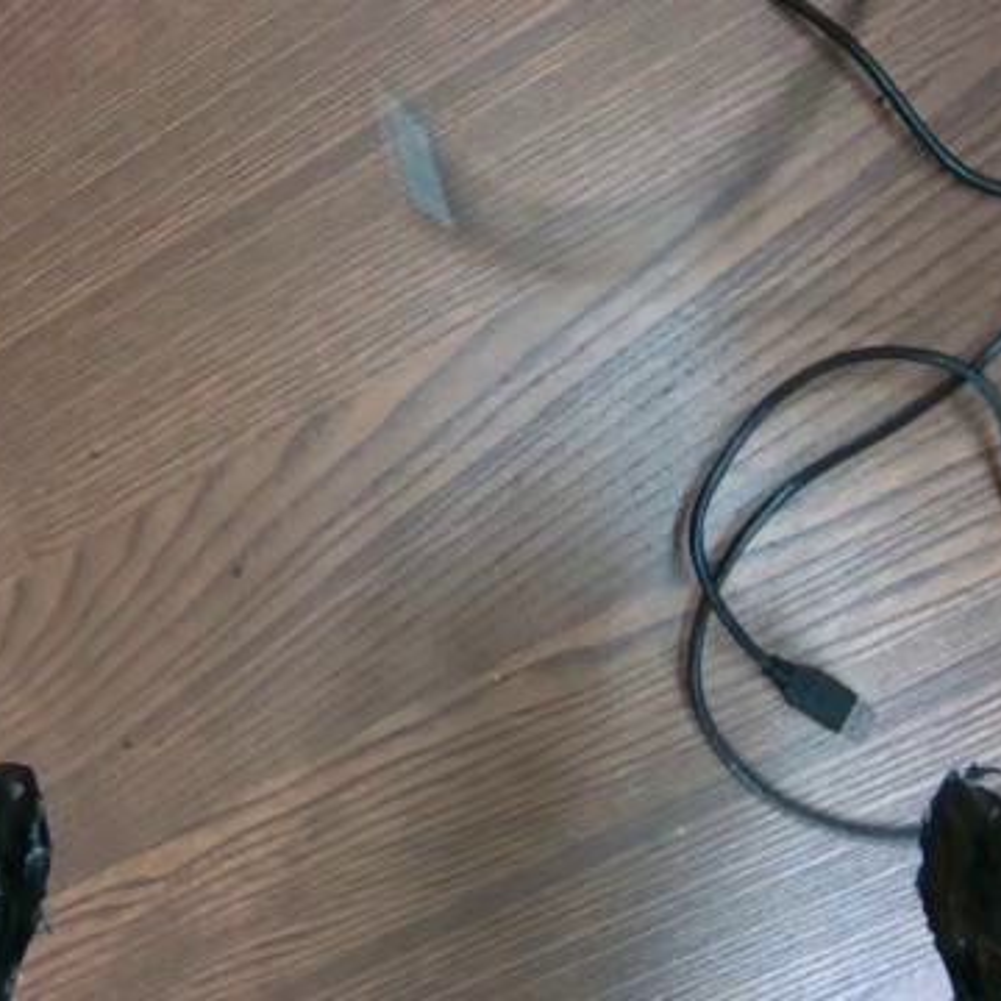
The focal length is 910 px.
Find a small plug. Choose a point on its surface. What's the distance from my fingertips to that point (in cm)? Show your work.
Where the fingertips would meet: at (488, 822), depth ~ 9.5 cm
Small plug: at (813, 690), depth ~ 32.1 cm
Forward = object depth - fingertip depth = 32.1 - 9.5 = 22.6 cm
Right of the fingertips ~ 11.3 cm
Down from the fingertips ~ 3.3 cm
Total distance = sqrt(forward**2 + right**2 + down**2) = sqrt(22.6**2 + 11.3**2 + 3.3**2) = 25.5 cm
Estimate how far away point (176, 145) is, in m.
0.371
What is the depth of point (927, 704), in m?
0.323
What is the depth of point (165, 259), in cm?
37.0
